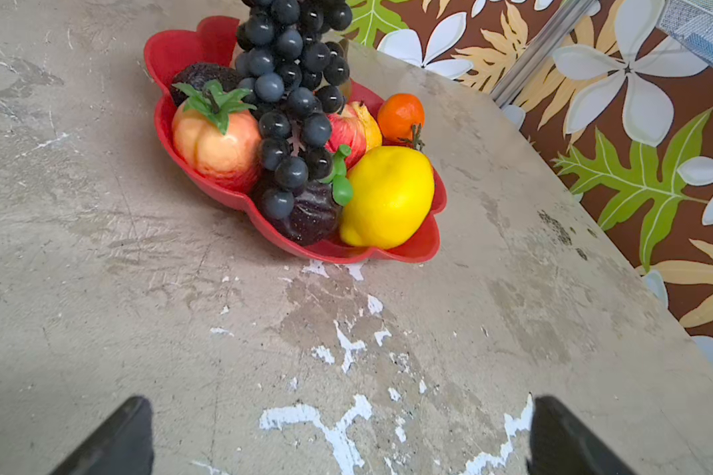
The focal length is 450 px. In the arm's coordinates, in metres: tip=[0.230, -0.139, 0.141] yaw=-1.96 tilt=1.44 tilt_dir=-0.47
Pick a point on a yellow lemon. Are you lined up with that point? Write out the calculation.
Yellow lemon: at (391, 177)
Spot straight below the gripper: below the picture
Offset right in the picture ≈ 0.078 m
Offset up in the picture ≈ 0.204 m
Picture right, in the arm's axes = (cos(yaw), sin(yaw)) = (cos(-1.96), sin(-1.96)) = (-0.379, -0.925)
Picture up, in the arm's axes = (-sin(yaw), cos(yaw)) = (0.925, -0.379)
Move = offset right × picture right + offset up × picture up = 0.078 × (-0.379, -0.925) + 0.204 × (0.925, -0.379) = (0.159, -0.149) m
New position = tip + move = (0.230, -0.139) + (0.159, -0.149) = (0.389, -0.288) m
Distance to move = √(0.159² + (-0.149)²) = 0.218 m
Lined up (within 0.02 m)? 0.218 ≥ 0.02, so no
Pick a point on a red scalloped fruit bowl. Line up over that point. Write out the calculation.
Red scalloped fruit bowl: at (174, 49)
Spot straight below the gripper: below the picture
Offset right in the picture ≈ -0.089 m
Offset up in the picture ≈ 0.268 m
Picture right, in the arm's axes = (cos(yaw), sin(yaw)) = (cos(-1.96), sin(-1.96)) = (-0.379, -0.925)
Picture up, in the arm's axes = (-sin(yaw), cos(yaw)) = (0.925, -0.379)
Move = offset right × picture right + offset up × picture up = -0.089 × (-0.379, -0.925) + 0.268 × (0.925, -0.379) = (0.282, -0.019) m
New position = tip + move = (0.230, -0.139) + (0.282, -0.019) = (0.512, -0.158) m
Distance to move = √(0.282² + (-0.019)²) = 0.283 m
Lined up already (within 0.02 m)? 0.283 ≥ 0.02, so no
